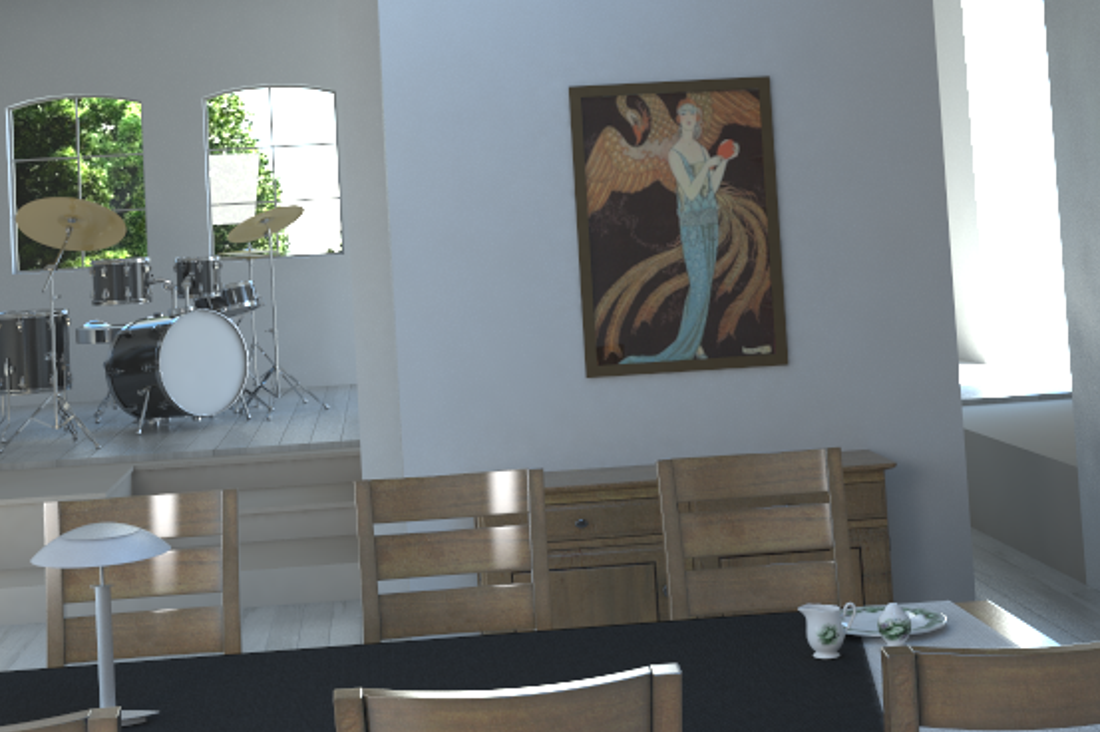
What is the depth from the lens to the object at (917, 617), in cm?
359.9
